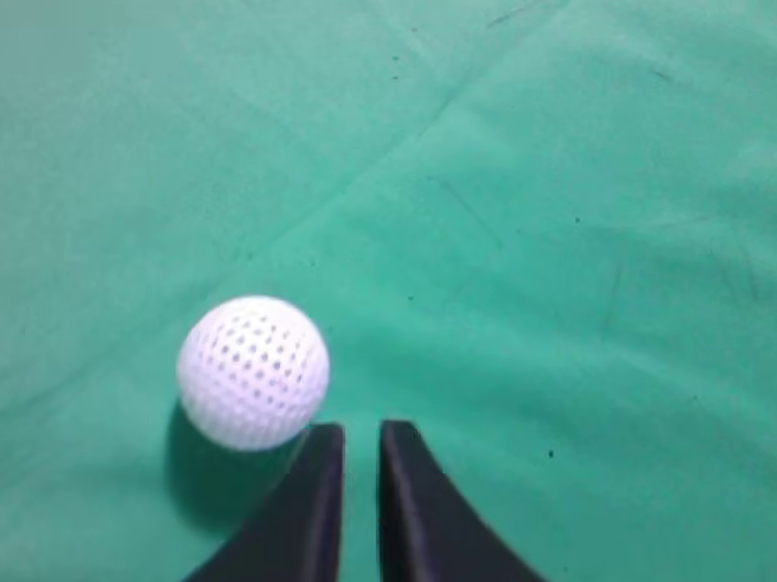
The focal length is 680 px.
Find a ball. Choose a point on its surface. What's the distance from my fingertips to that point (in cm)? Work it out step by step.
Where the fingertips would meet: pixel (366, 474), depth ≈ 12.0 cm
Ball: pixel (254, 372), depth ≈ 16.2 cm
Forward = object depth - fingertip depth = 16.2 - 12.0 = 4.2 cm
Right of the fingertips ≈ -2.6 cm
Down from the fingertips ≈ -1.3 cm
Distance = √(forward² + right² + down²) = √(4.2² + (-2.6)² + (-1.3)²) = 5.1 cm
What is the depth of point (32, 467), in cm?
19.3
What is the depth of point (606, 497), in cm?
20.8
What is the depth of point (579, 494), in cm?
20.7
